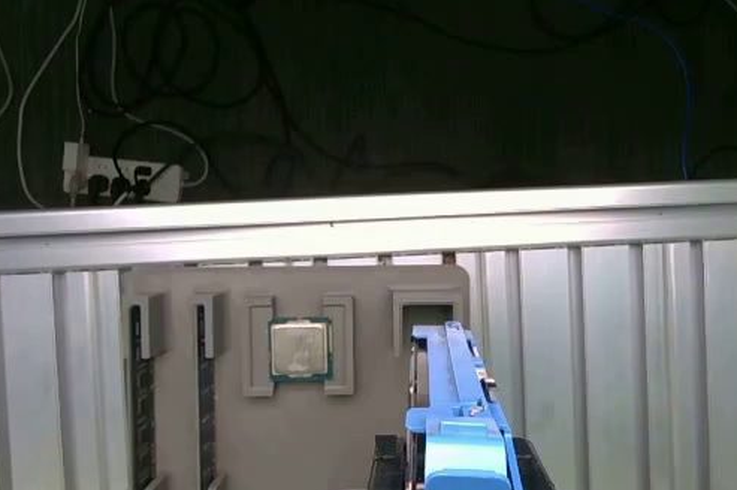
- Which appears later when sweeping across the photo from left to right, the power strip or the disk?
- the disk
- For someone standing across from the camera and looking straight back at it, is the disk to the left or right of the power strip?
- left
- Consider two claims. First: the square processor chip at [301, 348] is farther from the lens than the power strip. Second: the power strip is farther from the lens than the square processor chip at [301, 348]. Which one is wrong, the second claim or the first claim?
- the first claim
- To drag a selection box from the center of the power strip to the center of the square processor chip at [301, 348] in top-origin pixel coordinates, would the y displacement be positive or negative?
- positive
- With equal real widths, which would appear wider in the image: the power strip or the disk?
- the disk
